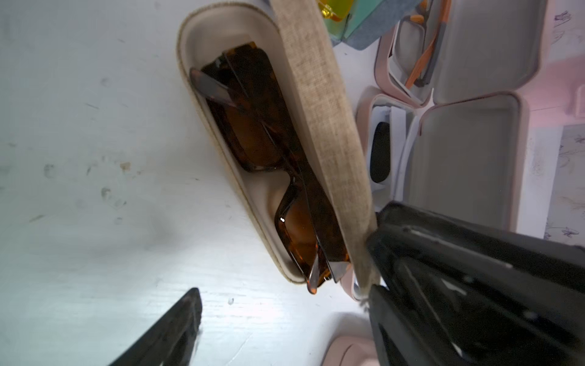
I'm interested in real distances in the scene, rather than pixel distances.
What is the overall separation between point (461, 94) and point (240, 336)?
0.850ft

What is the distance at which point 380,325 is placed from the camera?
0.091 metres

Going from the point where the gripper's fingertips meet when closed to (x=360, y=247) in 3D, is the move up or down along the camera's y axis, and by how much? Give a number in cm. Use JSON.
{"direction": "up", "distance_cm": 2.3}

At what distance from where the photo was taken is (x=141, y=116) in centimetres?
10.7

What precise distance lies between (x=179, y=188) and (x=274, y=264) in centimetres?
8.1

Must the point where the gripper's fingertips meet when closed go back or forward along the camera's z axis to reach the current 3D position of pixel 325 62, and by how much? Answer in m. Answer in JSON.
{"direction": "back", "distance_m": 0.025}

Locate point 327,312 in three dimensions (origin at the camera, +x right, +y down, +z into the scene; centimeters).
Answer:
(3.2, 10.7, 17.8)

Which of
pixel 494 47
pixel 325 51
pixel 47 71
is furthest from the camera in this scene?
pixel 494 47

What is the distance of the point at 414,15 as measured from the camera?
19.6cm

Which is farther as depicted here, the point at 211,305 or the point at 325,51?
the point at 211,305

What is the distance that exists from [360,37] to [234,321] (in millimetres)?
193

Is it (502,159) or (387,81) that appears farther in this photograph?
(387,81)

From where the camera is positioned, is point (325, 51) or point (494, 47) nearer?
point (325, 51)

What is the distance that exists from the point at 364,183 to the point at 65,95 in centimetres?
13.8

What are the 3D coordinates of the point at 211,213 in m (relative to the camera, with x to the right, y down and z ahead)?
(-0.049, 0.019, 0.127)

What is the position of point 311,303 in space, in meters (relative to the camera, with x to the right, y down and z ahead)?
(0.017, 0.094, 0.169)

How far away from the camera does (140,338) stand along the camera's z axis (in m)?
0.066

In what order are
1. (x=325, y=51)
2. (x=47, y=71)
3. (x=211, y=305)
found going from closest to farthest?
1. (x=325, y=51)
2. (x=47, y=71)
3. (x=211, y=305)

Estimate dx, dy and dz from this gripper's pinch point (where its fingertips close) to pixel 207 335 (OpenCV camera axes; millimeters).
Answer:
(-54, 42, 36)

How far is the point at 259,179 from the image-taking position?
0.444 feet

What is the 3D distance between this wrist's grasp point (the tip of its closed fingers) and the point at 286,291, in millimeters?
67

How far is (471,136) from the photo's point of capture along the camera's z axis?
0.162 metres

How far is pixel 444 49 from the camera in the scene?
0.204 meters

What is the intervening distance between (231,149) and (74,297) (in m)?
0.103

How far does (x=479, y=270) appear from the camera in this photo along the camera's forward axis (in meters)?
0.065

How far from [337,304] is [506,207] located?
5.61 inches

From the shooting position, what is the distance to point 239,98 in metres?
0.103
